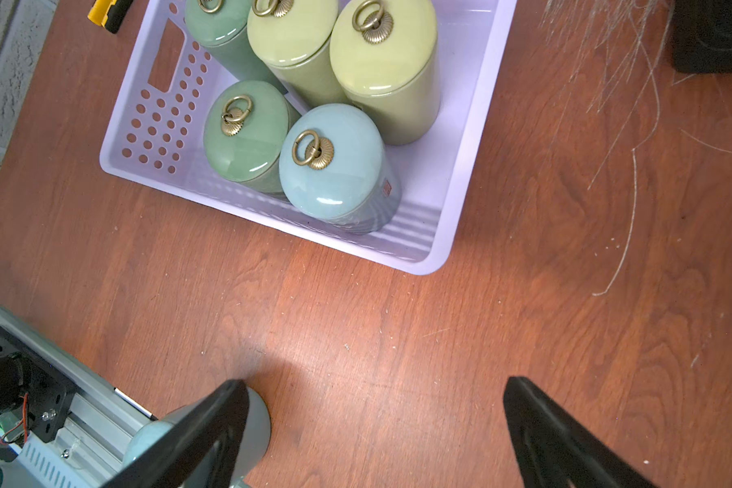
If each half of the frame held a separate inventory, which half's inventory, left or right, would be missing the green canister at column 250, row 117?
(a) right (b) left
a

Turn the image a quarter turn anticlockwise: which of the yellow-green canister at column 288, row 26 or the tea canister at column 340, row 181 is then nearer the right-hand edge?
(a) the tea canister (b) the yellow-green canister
a

